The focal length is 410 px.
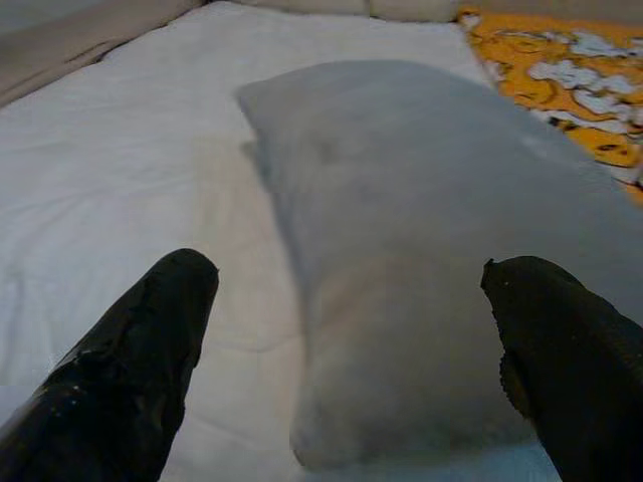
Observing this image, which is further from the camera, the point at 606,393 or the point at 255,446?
the point at 255,446

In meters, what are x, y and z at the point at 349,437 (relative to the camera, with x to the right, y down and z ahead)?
(0.015, 0.085, 0.183)

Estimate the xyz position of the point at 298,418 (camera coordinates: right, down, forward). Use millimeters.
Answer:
(-8, 81, 193)

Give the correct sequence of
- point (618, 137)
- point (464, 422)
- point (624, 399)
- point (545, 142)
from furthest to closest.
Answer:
point (618, 137)
point (545, 142)
point (464, 422)
point (624, 399)

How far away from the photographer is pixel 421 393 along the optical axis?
0.607ft

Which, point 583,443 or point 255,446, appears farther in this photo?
point 255,446

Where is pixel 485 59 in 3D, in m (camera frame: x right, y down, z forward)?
(0.358, -0.385, 0.871)

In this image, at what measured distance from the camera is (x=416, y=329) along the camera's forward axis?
193mm

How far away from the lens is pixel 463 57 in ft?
2.93

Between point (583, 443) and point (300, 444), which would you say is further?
point (300, 444)

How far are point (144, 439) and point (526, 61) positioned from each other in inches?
39.88

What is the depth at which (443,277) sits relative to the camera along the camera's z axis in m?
0.20

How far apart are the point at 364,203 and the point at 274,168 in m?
0.15

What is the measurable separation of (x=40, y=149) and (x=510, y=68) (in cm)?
82.3

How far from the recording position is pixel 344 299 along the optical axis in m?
0.22

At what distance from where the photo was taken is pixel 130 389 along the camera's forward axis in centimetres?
6.3

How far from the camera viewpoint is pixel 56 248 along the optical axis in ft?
1.26

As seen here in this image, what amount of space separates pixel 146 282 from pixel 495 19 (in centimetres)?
129.0

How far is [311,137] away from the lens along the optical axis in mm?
326

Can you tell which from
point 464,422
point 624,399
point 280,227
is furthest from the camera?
point 280,227

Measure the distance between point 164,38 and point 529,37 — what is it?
856 millimetres

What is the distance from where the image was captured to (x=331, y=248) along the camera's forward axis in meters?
0.24

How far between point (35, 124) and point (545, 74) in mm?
877
